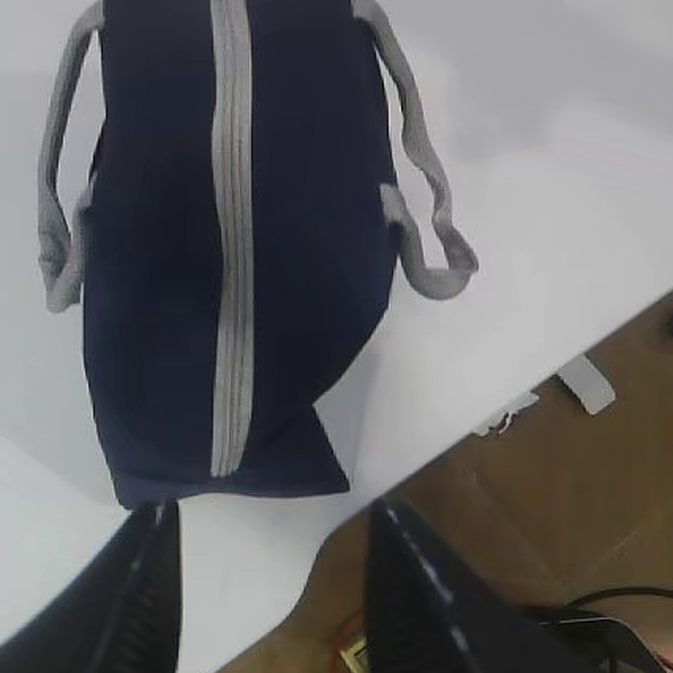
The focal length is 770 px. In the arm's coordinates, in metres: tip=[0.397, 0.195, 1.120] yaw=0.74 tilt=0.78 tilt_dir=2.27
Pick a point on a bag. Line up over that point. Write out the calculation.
Bag: pixel (245, 225)
Going straight down, the gripper lands at: (243, 660)
Error right in the image ≈ -0.005 m
Error up in the image ≈ 0.143 m
Image right, in the arm's axes = (cos(yaw), sin(yaw)) = (cos(0.74), sin(0.74)) = (0.738, 0.674)
Image up, in the arm's axes = (-sin(yaw), cos(yaw)) = (-0.674, 0.738)
Move = error right * image right + error up * image up = -0.005 * (0.738, 0.674) + 0.143 * (-0.674, 0.738) = (-0.100, 0.102) m
New position = tip + move = (0.397, 0.195) + (-0.100, 0.102) = (0.297, 0.297) m
Length of the move = sqrt((-0.100)^2 + 0.102^2) = 0.143 m
Lined up before moving (within 0.02 m)? 0.143 >= 0.02, so no
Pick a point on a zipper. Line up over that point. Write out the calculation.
Zipper: pixel (231, 101)
Going straight down, the gripper lands at: (243, 660)
Error right in the image ≈ -0.010 m
Error up in the image ≈ 0.184 m
Image right, in the arm's axes = (cos(yaw), sin(yaw)) = (cos(0.74), sin(0.74)) = (0.738, 0.674)
Image up, in the arm's axes = (-sin(yaw), cos(yaw)) = (-0.674, 0.738)
Move = error right * image right + error up * image up = -0.010 * (0.738, 0.674) + 0.184 * (-0.674, 0.738) = (-0.131, 0.129) m
New position = tip + move = (0.397, 0.195) + (-0.131, 0.129) = (0.266, 0.324) m
Length of the move = sqrt((-0.131)^2 + 0.129^2) = 0.184 m
Lined up before moving (within 0.02 m)? 0.184 >= 0.02, so no
